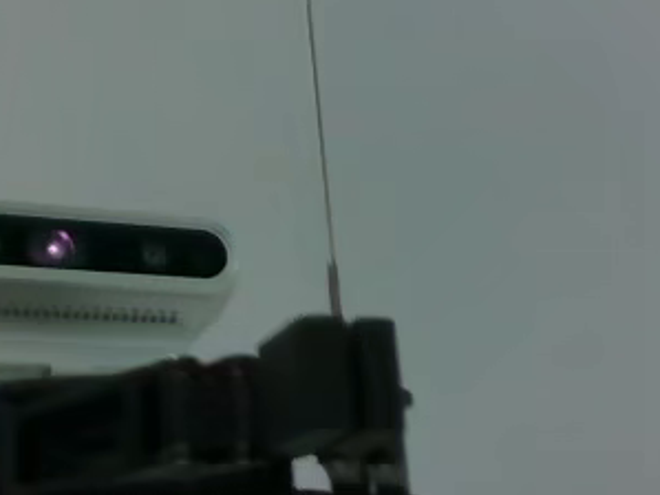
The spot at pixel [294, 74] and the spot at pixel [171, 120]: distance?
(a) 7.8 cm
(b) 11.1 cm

a

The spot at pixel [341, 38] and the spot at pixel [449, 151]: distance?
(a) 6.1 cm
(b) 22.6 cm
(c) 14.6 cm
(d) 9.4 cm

d

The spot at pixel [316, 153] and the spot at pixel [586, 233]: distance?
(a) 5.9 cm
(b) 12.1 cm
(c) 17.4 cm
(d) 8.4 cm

c

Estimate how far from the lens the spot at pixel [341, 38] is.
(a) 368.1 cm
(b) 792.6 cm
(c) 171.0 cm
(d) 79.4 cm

d

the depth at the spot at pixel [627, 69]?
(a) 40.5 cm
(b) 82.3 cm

b

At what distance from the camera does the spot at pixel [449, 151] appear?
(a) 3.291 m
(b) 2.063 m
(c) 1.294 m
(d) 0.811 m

d

